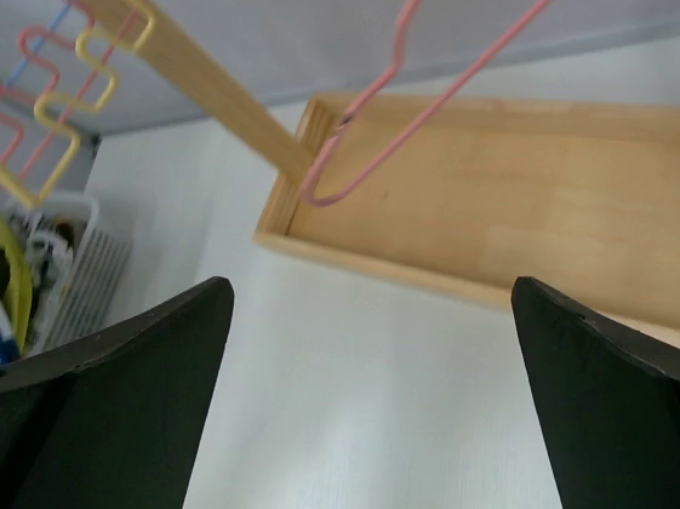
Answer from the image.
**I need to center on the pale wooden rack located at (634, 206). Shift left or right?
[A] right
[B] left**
A

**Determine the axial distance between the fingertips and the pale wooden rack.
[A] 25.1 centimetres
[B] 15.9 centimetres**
A

